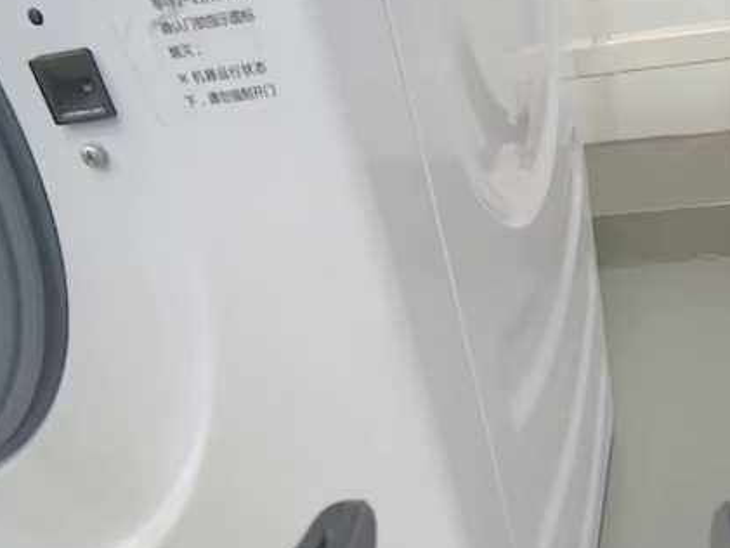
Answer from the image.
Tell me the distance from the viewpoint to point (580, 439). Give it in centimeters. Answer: 54 centimeters
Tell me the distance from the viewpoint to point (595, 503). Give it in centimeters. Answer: 61 centimeters
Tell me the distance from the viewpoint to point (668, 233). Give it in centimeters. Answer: 94 centimeters
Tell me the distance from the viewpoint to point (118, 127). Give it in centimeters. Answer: 29 centimeters
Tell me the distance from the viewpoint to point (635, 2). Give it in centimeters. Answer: 98 centimeters
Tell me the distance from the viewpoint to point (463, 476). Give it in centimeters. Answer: 32 centimeters
